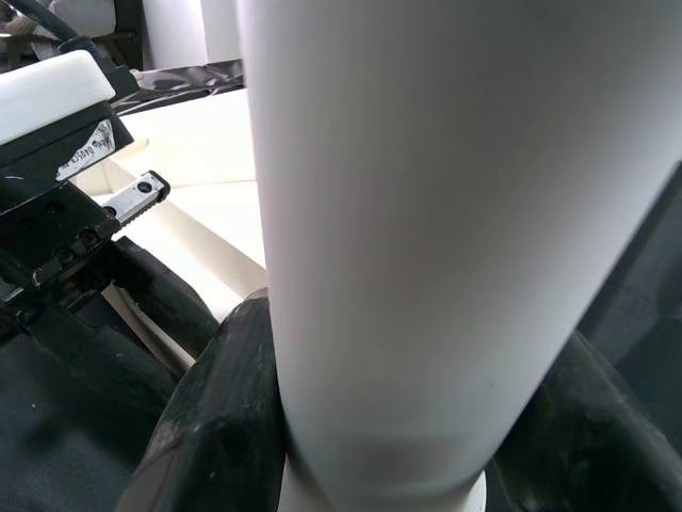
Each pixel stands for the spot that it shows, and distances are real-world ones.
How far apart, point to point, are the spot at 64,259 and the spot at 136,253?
Straight-line distance, the spot at 64,259 to the spot at 136,253: 2.7 cm.
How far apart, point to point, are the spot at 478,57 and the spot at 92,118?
Straight-line distance, the spot at 478,57 to the spot at 92,118: 11.0 cm.
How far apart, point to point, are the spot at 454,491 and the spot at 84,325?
Straight-line distance, the spot at 454,491 to the spot at 84,325: 13.0 cm.
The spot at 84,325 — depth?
The camera sees the spot at 84,325 at a depth of 14.3 cm.
